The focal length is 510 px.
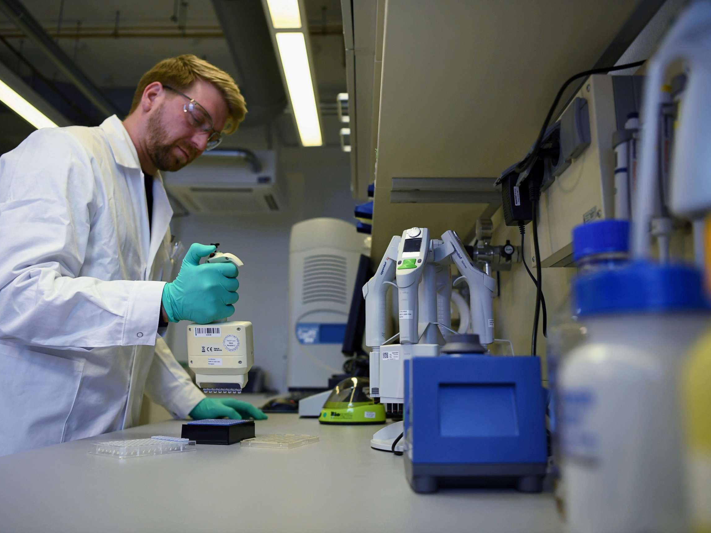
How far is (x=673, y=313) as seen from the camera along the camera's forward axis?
30cm

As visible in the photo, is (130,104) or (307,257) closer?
(307,257)

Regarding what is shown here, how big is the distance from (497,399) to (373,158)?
177 cm

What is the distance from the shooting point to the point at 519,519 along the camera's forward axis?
521mm

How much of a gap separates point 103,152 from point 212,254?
511 mm

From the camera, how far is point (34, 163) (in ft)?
4.37

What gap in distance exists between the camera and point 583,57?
3.17ft

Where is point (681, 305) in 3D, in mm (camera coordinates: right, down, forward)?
(187, 22, 295)

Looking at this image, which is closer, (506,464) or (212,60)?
(506,464)

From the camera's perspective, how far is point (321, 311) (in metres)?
3.15

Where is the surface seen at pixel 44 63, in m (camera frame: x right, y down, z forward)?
(-2.51, -1.64, 4.16)

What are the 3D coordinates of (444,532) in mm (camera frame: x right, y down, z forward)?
(84, 251, 484)

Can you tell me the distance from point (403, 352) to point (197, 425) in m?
0.50

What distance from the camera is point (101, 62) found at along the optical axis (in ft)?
13.6

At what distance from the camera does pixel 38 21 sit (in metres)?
3.80

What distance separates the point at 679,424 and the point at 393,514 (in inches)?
13.5

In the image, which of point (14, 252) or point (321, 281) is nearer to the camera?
point (14, 252)

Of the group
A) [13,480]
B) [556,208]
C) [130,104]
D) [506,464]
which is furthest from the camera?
[130,104]

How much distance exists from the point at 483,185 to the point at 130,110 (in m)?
1.30

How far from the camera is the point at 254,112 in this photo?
359 centimetres

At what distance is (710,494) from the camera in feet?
0.86

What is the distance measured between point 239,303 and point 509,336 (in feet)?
10.9

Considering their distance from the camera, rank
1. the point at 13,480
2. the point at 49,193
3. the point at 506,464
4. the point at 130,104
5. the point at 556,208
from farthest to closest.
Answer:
the point at 130,104, the point at 49,193, the point at 556,208, the point at 13,480, the point at 506,464
